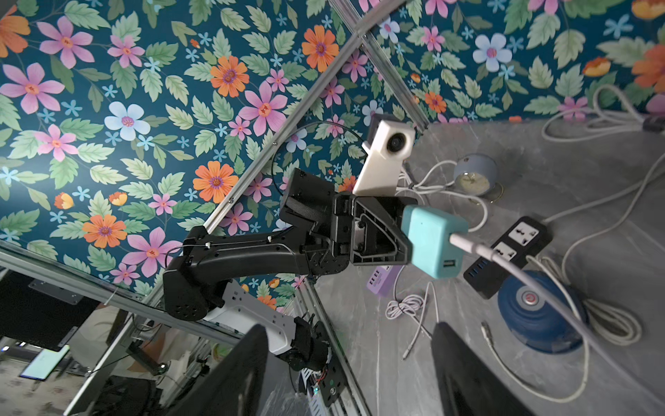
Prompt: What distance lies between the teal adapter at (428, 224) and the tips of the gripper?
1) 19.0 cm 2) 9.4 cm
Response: 2

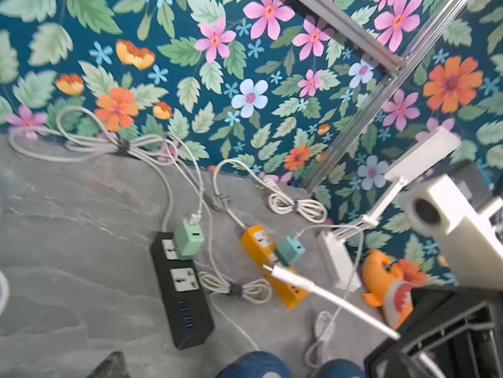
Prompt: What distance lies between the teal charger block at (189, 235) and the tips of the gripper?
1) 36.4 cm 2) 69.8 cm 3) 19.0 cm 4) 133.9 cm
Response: 1

